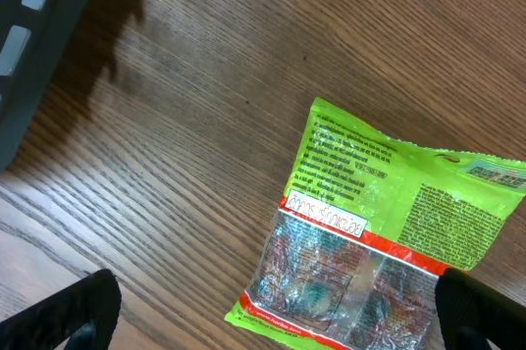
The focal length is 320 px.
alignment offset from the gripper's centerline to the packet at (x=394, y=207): right 6.8 centimeters, down 2.8 centimeters
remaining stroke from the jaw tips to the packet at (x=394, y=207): 8.9 centimeters
